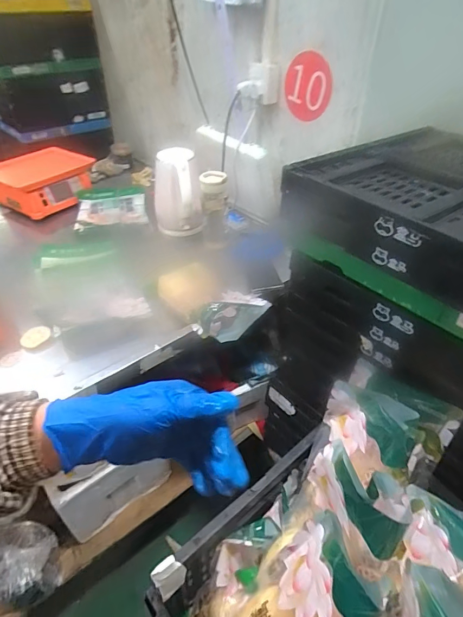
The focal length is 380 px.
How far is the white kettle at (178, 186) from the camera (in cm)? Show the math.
Endpoints: (171, 147), (181, 237)
Physical span ≈ 26.3 cm
Apparent span = √((181 - 171)² + (237 - 147)²) = 91 px
Distance from the camera = focal length × physical span / apparent span = 380 × 26.3 / 91 = 109.8 cm
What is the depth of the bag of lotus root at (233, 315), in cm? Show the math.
Endpoints: (201, 336), (266, 300)
Physical span ≈ 15.0 cm
Apparent span = √((266 - 201)² + (336 - 300)²) = 74 px
Distance from the camera = focal length × physical span / apparent span = 380 × 15.0 / 74 = 77.0 cm
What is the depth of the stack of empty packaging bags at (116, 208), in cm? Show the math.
Endpoints: (78, 210), (145, 203)
Physical span ≈ 22.5 cm
Apparent span = √((145 - 78)² + (210 - 203)²) = 67 px
Distance from the camera = focal length × physical span / apparent span = 380 × 22.5 / 67 = 127.6 cm
